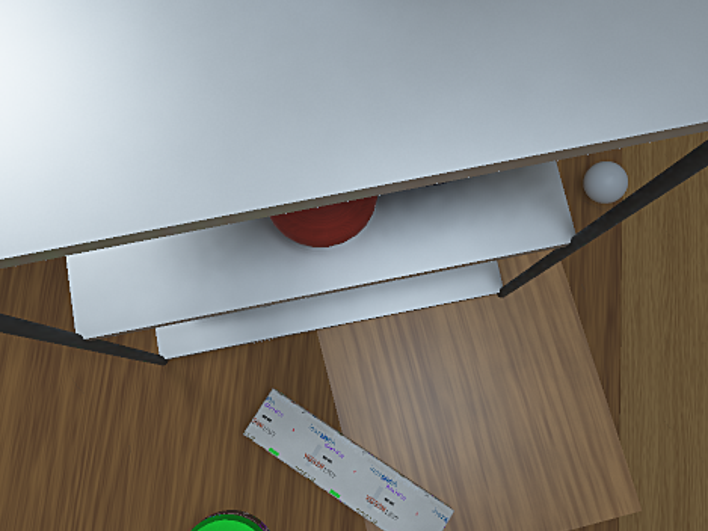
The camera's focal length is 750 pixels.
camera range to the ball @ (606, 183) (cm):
70
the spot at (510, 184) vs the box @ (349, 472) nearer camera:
spot at (510, 184)
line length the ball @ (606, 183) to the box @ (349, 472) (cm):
35
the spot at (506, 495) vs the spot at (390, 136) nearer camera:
spot at (390, 136)
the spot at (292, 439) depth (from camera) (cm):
65
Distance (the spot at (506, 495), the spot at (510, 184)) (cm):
32
